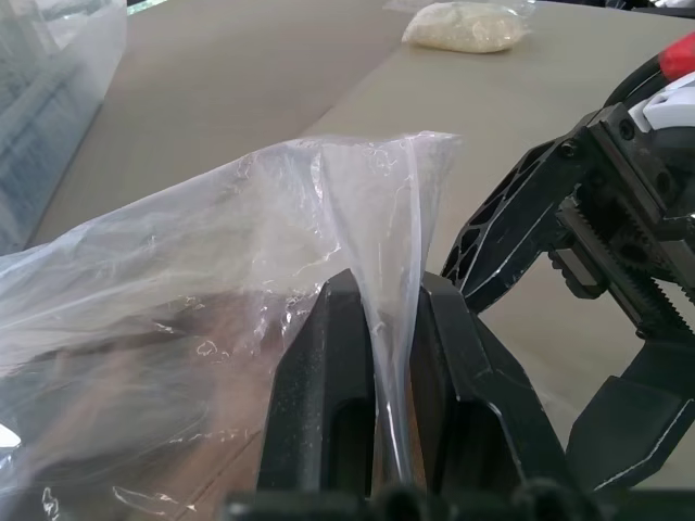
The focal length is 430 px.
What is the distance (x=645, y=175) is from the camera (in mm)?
118

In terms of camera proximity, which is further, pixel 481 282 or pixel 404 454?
pixel 481 282

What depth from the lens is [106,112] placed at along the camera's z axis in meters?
0.391

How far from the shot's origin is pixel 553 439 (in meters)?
0.060

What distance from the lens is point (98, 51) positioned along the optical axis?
401mm

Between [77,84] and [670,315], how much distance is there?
1.465 feet

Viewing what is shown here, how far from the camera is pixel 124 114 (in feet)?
1.268

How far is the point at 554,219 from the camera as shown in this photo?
0.117 meters

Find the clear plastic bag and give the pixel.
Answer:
(217, 262)

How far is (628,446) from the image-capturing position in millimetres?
113

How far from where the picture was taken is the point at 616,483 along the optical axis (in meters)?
0.108

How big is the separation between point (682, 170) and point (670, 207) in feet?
0.039

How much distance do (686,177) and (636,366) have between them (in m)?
0.057

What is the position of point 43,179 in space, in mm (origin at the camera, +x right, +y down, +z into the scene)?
(-219, -62, 306)

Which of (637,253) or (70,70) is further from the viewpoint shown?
(70,70)

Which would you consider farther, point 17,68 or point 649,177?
point 17,68

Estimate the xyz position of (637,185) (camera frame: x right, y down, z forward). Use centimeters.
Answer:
(8.2, -2.2, 11.9)

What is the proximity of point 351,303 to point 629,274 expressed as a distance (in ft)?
0.336
